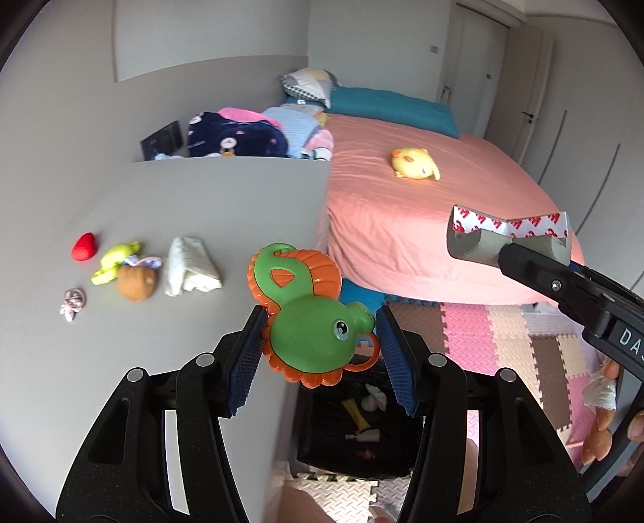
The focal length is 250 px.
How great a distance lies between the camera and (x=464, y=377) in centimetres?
6.4

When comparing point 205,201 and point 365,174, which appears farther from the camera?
point 365,174

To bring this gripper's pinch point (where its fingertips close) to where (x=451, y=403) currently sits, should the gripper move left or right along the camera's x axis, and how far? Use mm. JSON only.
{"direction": "right", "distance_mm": 37}

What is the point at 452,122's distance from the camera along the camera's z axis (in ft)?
5.36

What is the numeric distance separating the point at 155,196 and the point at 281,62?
1.65m

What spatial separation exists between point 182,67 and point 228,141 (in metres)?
0.33

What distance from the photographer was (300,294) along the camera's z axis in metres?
0.11

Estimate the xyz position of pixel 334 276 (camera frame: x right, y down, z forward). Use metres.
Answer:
(0.006, 0.009, 0.122)

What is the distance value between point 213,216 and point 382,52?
294.0 centimetres

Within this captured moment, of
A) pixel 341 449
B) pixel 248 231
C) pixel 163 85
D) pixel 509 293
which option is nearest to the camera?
pixel 248 231

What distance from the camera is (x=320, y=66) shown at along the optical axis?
2203 mm

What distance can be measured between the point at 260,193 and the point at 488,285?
3.521ft

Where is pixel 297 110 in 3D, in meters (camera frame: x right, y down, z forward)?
(-0.164, -0.931, 1.367)

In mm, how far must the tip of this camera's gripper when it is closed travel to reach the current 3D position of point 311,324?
34

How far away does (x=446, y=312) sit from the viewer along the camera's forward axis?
107.6 cm

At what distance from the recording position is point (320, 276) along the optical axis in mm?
118

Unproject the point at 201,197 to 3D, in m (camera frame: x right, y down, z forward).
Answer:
(-0.183, -0.089, 0.333)

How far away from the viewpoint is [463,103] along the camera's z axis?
304.0 cm

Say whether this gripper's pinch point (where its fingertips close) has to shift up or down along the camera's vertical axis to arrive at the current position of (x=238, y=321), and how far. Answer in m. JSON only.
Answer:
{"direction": "down", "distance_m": 0.022}

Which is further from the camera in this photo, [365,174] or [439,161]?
[439,161]

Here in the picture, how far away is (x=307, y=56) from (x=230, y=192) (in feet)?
8.93

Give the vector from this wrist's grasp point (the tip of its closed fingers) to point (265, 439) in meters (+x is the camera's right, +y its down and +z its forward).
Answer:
(-0.041, 0.095, 0.007)

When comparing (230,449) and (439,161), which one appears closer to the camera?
(230,449)

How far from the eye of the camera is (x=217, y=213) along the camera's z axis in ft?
1.01

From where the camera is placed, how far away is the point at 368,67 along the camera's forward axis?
2.18 metres

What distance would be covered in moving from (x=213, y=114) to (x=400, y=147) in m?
1.03

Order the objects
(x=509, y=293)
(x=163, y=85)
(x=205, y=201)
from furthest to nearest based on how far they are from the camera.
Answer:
(x=509, y=293) → (x=163, y=85) → (x=205, y=201)
